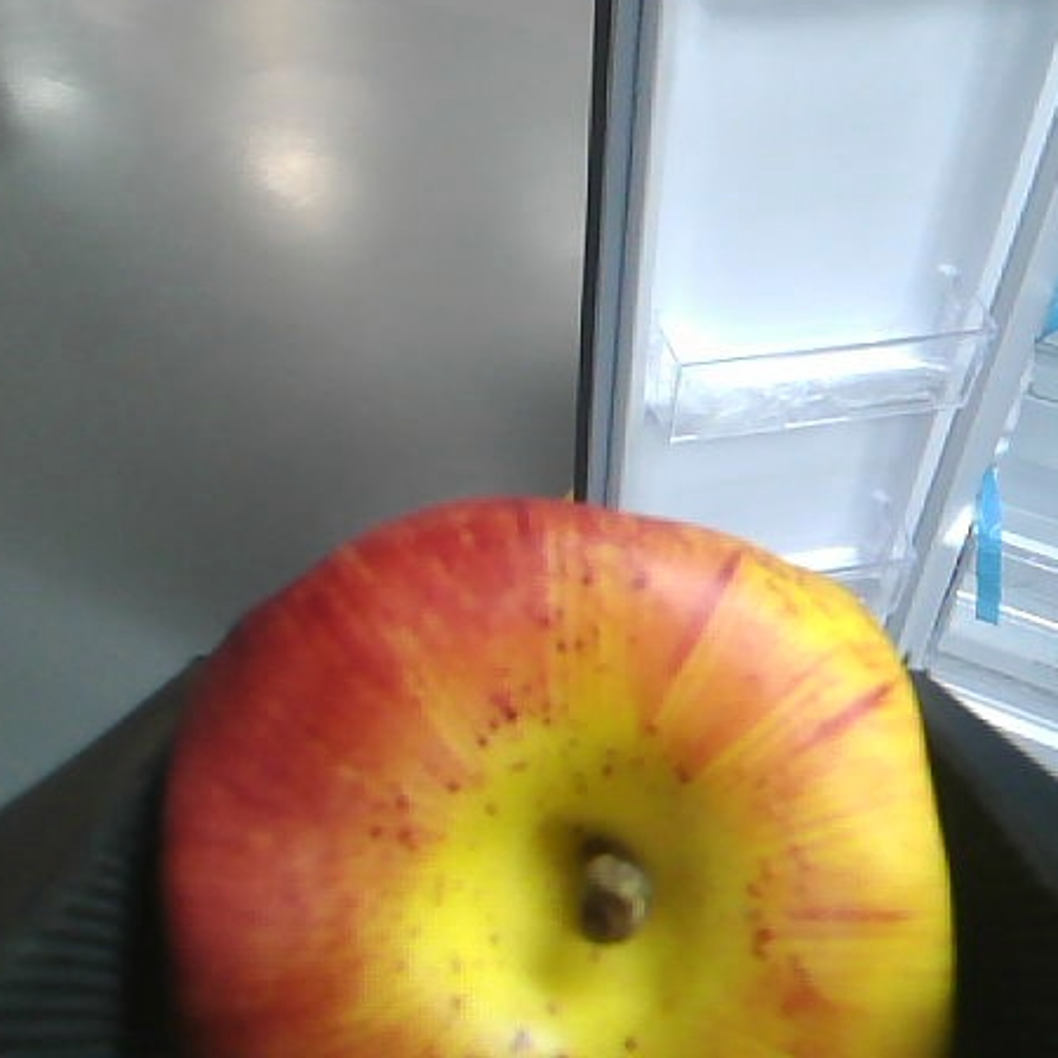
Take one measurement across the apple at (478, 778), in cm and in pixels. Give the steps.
Actual size ≈ 5.9 cm
Edge pixels: (170, 778), (927, 778)
Size in the image = 927 - 170 = 757 px
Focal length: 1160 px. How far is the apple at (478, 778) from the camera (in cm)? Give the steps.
Distance from the camera = focal length * actual size / size in the image = 1160 * 5.9 / 757 = 9.0 cm
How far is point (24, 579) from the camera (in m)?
1.72
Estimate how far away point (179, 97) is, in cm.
290.7
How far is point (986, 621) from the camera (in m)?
1.43
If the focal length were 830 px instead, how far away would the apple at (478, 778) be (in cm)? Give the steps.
Distance from the camera = focal length * actual size / size in the image = 830 * 5.9 / 757 = 6.5 cm
